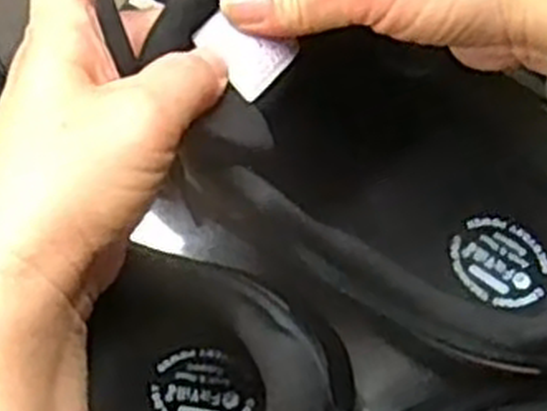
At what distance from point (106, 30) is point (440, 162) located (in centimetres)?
17.2

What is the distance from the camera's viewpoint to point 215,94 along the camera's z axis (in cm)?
29.9

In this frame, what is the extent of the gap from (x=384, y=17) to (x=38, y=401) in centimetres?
14.9

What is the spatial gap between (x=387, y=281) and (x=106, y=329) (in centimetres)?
13.2

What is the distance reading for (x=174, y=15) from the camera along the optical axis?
312 millimetres

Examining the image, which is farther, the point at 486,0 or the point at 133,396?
the point at 133,396

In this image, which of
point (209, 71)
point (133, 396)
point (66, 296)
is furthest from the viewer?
point (133, 396)

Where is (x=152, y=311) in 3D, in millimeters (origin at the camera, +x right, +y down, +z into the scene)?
(-50, 44, 407)

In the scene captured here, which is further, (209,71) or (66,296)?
(209,71)

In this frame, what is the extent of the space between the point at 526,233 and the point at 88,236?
21.5 cm

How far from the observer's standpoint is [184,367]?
15.91 inches

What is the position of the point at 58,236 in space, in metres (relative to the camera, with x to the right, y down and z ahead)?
(-0.057, 0.008, 0.257)

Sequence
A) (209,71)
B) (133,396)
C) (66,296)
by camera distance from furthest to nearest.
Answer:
1. (133,396)
2. (209,71)
3. (66,296)

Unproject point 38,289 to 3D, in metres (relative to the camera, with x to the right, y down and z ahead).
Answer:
(-0.062, 0.022, 0.256)

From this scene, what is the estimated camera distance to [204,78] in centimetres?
29.5

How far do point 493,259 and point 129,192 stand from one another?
19.8 cm

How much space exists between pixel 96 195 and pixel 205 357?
0.160m

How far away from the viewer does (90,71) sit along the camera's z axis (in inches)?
10.87

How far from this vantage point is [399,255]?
1.333 ft

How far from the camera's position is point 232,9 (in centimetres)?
31.2

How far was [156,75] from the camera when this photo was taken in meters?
0.282

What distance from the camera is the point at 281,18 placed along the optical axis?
30.8 centimetres
